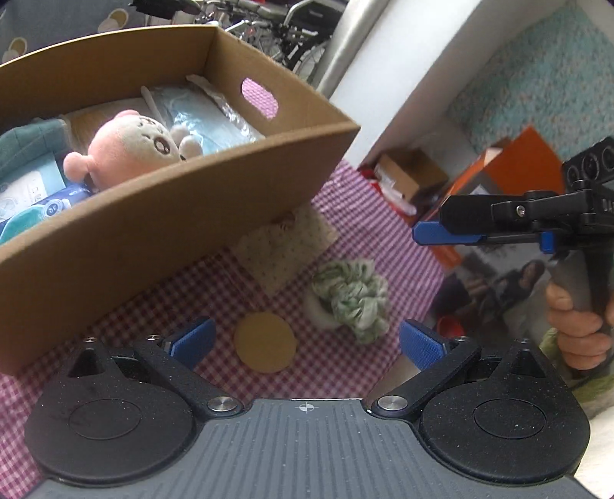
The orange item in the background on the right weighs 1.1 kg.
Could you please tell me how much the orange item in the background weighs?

The orange item weighs 1.1 kg.

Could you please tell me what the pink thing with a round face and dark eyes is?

A plush toy.

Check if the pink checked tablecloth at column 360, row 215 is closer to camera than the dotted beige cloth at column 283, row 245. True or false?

False.

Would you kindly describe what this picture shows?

A gripper looks down at a table with a checked cloth, where an open cardboard box holding a plush toy and packets sits beside a few small items, while a hand holds another black device at the right.

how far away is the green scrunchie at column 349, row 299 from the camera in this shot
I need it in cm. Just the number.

23.5

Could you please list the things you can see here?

I can see a cardboard box with a pink plush toy and packets in it, a checked tablecloth, a beige cloth, a round tan disc, a crumpled green and white cloth, an orange box, a hand and black gripper parts.

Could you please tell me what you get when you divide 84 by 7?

The result is 12.

